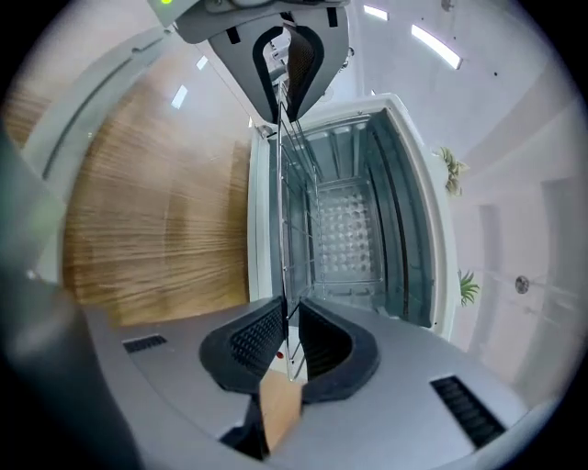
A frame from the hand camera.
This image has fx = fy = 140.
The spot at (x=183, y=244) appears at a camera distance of 111 millimetres.
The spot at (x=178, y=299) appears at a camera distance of 97 millimetres.
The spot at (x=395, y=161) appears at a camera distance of 171 millimetres.
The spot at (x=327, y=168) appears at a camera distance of 323 millimetres.
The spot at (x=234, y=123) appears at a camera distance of 186 millimetres.
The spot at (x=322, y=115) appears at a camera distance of 183 millimetres.
